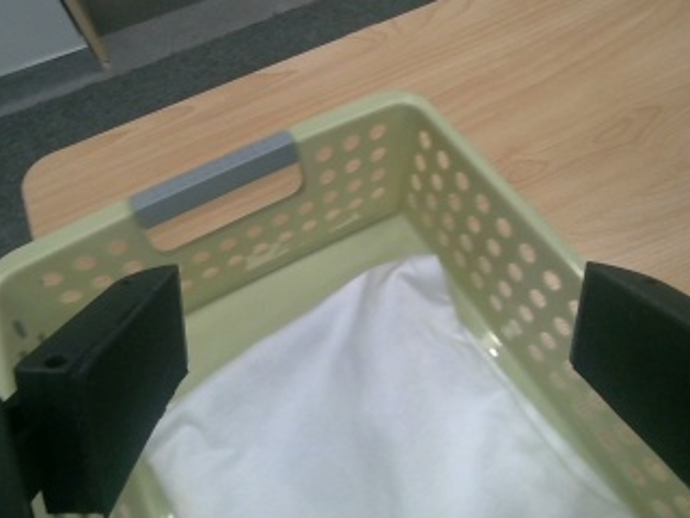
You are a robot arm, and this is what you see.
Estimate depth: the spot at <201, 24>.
~137.5 centimetres
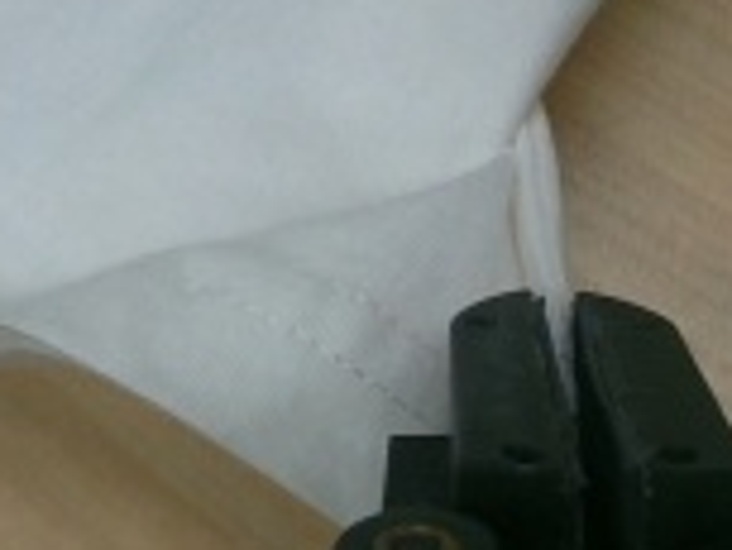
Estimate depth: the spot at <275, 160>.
~13.7 centimetres
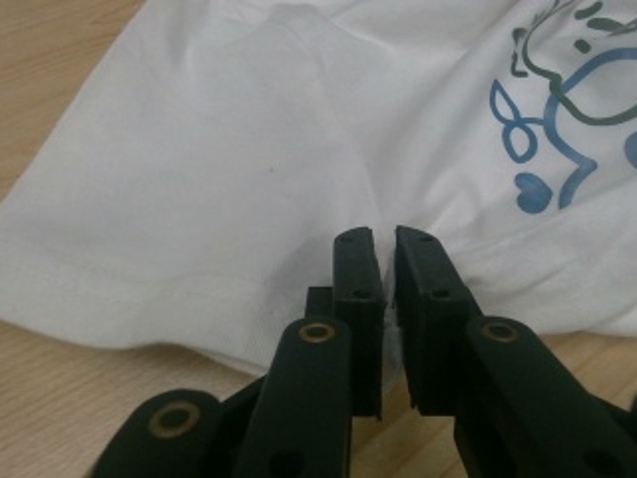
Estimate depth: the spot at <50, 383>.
~11.1 centimetres
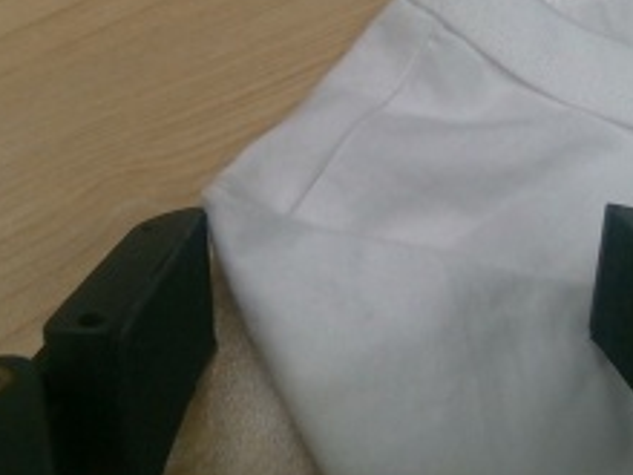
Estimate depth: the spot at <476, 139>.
~12.3 centimetres
